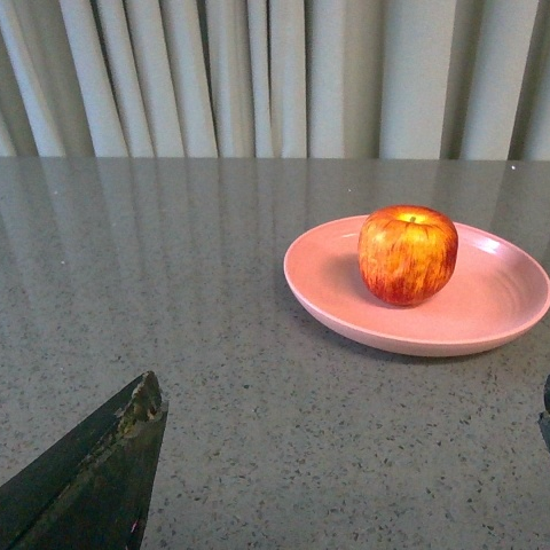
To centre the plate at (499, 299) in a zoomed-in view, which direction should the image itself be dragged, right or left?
Left.

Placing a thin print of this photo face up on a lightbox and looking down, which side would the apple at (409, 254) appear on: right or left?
Right.

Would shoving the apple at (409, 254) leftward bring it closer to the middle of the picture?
Yes.

